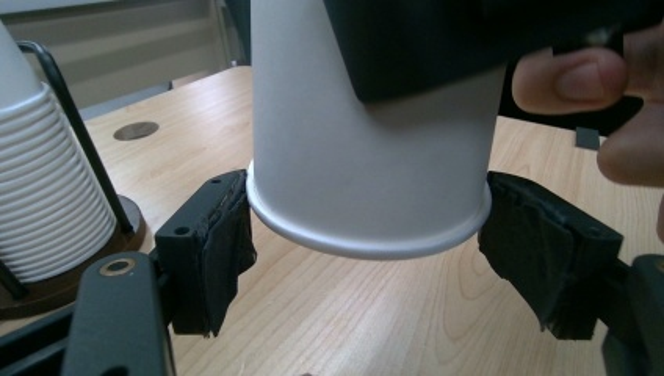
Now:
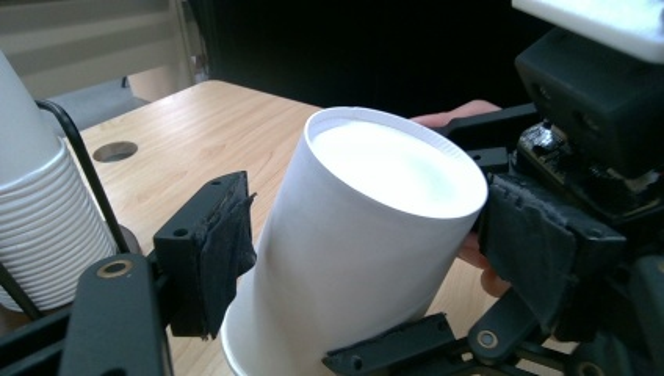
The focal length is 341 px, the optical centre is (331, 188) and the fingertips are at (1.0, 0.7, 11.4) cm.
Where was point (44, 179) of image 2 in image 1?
[14, 121]
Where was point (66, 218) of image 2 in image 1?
[47, 173]
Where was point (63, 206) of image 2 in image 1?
[42, 157]
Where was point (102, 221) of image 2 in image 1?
[96, 188]
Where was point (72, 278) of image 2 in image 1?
[59, 246]
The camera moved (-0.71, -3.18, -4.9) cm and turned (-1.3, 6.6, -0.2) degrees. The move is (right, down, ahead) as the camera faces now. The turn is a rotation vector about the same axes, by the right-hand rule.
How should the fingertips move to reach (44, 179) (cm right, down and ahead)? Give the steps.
Same point in image 1: (14, 121)
Lens distortion: small
Corrected for the turn = (14, 121) rotated by (1.3, -6.6, 0.2) degrees = (-70, 102)
Disparity in x = -70 - 44 = -114 px
Pixels from centre = -70 - 331 = -401 px
Depth = (focal length × move right - pixels from centre × move ahead) / disparity = (341 × (-0.71) - (-401) × (-4.9)) / (-114) = (-242.11 - 1964.9) / (-114) = -2207.01 / (-114) = 19.4 cm
Right of the camera ≈ -16.6 cm
Down from the camera ≈ -0.5 cm
From the fingertips = (right, down, depth) - fingertips = (-16.6, -0.5, 19.4) - (1.0, 0.7, 11.4) = (-17.6, -1.2, 8.0) cm
Would closing now pinch that exact spot? no
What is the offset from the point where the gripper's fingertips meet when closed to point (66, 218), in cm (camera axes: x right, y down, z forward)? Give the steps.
Same point in image 1: (47, 173)
Lens distortion: small
Corrected for the turn = (47, 173) rotated by (1.3, -6.6, 0.2) degrees = (-27, 162)
Disparity in x = -27 - 66 = -93 px
Pixels from centre = -27 - 331 = -358 px
Depth = (focal length × move right - pixels from centre × move ahead) / disparity = (341 × (-0.71) - (-358) × (-4.9)) / (-93) = (-242.11 - 1754.2) / (-93) = -1996.31 / (-93) = 21.5 cm
Right of the camera ≈ -17.0 cm
Down from the camera ≈ 1.9 cm
From the fingertips = (right, down, depth) - fingertips = (-17.0, 1.9, 21.5) - (1.0, 0.7, 11.4) = (-18.0, 1.2, 10.1) cm
Would closing now pinch that exact spot? no
